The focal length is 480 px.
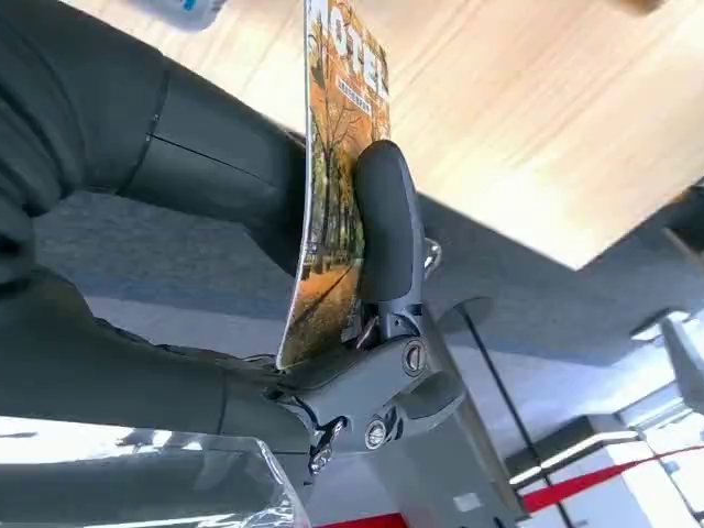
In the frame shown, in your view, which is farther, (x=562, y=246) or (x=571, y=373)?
(x=571, y=373)

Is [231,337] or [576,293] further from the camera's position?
[576,293]

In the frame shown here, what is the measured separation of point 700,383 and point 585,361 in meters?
0.773

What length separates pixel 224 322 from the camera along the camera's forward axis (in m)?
1.762

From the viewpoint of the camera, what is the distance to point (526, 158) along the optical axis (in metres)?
0.366

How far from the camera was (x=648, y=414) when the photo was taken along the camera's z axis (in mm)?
4762

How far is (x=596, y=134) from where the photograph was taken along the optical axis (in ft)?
1.197

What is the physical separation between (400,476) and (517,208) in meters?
0.730

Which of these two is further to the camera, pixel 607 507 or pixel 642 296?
pixel 607 507

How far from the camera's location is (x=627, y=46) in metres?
0.307

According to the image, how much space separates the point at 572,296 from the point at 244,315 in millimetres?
1791

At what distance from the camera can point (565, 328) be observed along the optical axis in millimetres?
2903

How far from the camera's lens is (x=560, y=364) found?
3.427 m

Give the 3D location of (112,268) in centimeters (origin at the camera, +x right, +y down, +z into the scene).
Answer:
(-69.6, 1.5, 140.1)

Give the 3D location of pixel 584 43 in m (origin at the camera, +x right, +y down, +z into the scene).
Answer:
(0.148, -0.140, 0.296)

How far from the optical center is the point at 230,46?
243 millimetres

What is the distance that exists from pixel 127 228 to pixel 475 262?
1.325 metres
